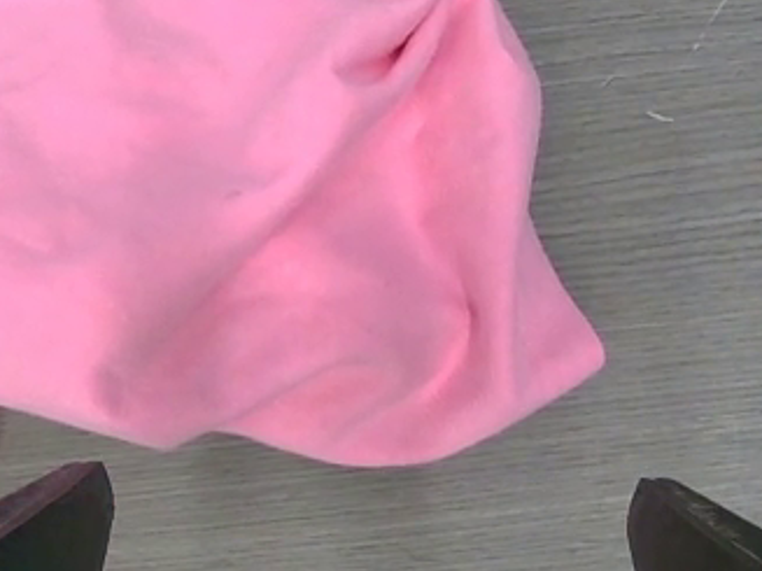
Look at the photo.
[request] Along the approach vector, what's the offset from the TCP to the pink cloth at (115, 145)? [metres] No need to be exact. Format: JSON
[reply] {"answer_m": 0.12}
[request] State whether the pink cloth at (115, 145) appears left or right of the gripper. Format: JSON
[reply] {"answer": "left"}
